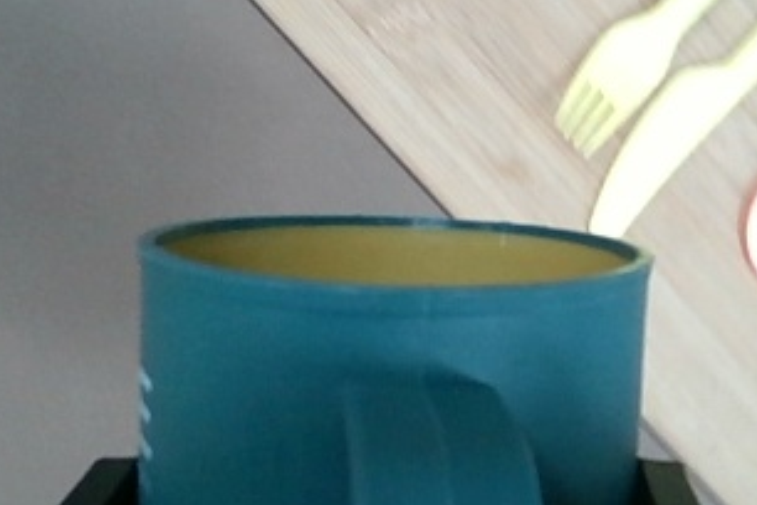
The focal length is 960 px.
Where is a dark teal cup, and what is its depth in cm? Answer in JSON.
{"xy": [387, 464], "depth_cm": 10.2}
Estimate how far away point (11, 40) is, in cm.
33.6
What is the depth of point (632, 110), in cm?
35.3
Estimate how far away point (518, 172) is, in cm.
35.2
